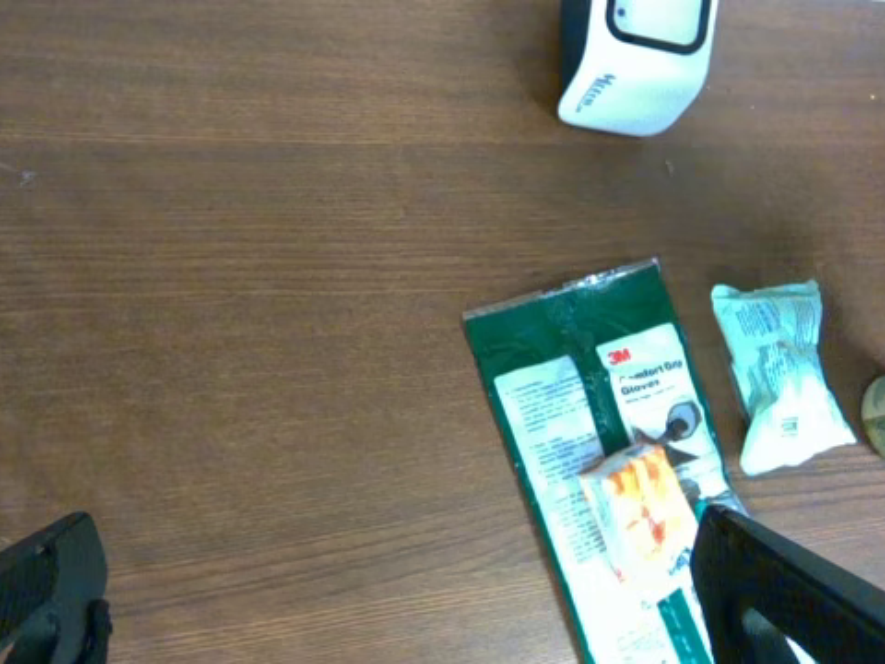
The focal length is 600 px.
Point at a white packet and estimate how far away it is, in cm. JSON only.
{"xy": [771, 316], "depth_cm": 38.3}
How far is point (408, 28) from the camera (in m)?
0.43
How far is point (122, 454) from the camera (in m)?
0.32
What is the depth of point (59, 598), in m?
0.08
